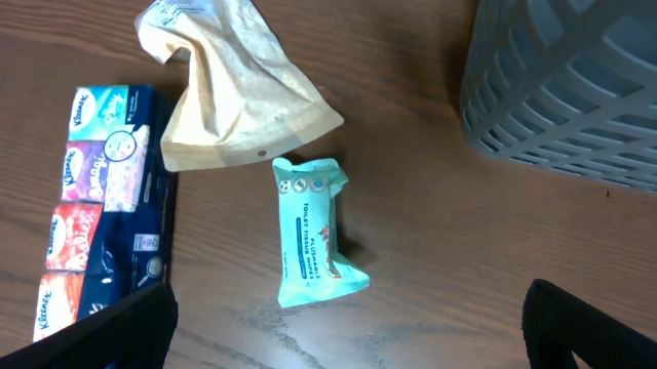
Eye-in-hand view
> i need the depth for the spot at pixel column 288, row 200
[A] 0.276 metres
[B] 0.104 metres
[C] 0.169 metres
[A]
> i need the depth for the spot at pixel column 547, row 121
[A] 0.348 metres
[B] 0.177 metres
[B]
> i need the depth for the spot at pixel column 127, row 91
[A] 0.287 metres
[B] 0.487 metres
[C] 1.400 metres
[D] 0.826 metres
[A]
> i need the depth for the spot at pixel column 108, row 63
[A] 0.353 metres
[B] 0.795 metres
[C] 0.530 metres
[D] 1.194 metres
[A]
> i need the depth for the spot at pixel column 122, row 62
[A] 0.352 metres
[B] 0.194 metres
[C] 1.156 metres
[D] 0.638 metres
[A]
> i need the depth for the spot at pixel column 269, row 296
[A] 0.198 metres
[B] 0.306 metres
[B]
